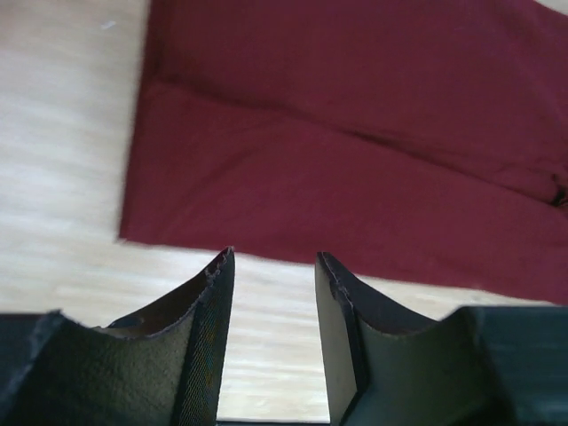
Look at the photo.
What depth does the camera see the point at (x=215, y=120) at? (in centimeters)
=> I'd estimate 23.0 centimeters.
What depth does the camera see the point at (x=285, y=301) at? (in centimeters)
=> I'd estimate 29.6 centimeters.
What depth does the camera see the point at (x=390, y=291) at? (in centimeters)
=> I'd estimate 31.9 centimeters.
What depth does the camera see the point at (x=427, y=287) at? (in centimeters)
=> I'd estimate 32.9 centimeters.
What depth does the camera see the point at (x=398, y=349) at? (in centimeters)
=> I'd estimate 4.7 centimeters.
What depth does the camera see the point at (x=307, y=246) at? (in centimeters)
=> I'd estimate 28.0 centimeters.
